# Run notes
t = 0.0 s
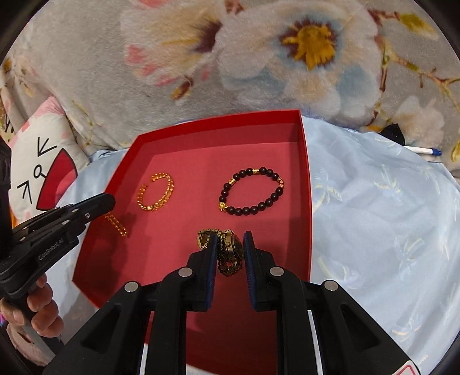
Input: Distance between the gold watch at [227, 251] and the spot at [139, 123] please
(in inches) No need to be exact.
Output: Straight line: 13 inches.
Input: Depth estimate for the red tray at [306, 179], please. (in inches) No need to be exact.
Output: Roughly 5 inches.
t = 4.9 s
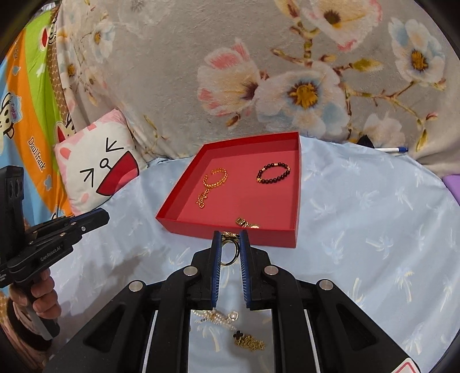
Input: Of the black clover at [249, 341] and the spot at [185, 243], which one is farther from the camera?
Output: That would be the spot at [185, 243].
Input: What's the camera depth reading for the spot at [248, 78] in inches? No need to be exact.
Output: About 13 inches.
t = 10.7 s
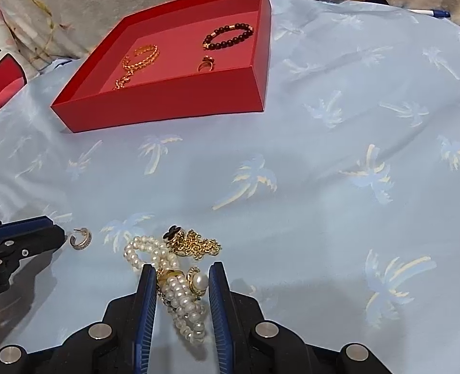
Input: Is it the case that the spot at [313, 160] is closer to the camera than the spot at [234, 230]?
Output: no
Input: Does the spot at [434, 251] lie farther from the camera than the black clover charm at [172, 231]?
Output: no
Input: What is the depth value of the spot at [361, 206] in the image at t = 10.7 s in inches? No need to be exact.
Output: 7 inches, roughly.
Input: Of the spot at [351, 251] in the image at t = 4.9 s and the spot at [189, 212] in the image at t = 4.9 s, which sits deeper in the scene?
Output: Probably the spot at [189, 212] in the image at t = 4.9 s.
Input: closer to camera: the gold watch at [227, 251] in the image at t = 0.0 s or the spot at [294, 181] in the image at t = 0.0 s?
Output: Should be the gold watch at [227, 251] in the image at t = 0.0 s.
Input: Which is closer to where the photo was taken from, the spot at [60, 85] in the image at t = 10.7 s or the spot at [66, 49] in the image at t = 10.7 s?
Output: The spot at [60, 85] in the image at t = 10.7 s, I think.
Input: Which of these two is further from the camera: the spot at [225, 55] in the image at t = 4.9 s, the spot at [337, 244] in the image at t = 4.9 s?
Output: It would be the spot at [225, 55] in the image at t = 4.9 s.
